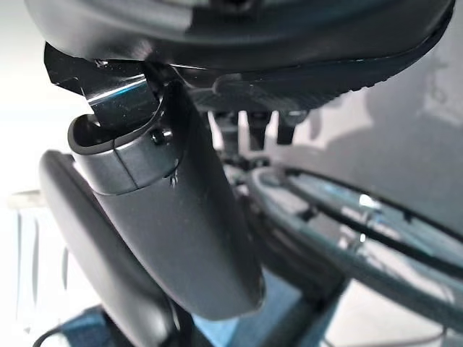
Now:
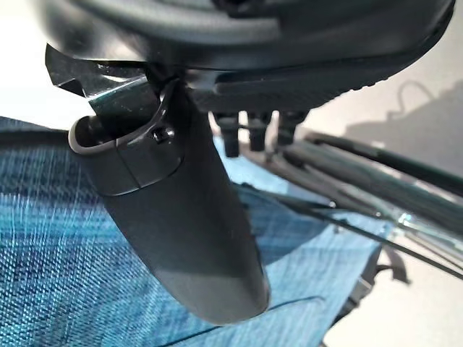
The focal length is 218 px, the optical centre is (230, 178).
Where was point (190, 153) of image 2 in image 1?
on the gripper
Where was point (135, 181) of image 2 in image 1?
on the gripper
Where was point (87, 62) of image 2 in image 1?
on the gripper
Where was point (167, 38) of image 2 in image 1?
on the gripper
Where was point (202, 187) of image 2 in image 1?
on the gripper
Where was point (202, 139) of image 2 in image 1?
on the gripper
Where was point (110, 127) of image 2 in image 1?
on the gripper
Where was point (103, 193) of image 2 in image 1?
on the gripper
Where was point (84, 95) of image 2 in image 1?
on the gripper
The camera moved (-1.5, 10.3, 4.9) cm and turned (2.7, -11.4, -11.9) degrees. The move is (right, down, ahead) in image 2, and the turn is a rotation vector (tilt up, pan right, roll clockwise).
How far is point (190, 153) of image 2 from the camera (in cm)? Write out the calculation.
Match in image 1: it moves with the camera, so can't triangulate
Depth by eye ≈ 6.4 cm
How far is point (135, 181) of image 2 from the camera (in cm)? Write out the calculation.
Match in image 1: it moves with the camera, so can't triangulate
Depth by eye ≈ 6.1 cm
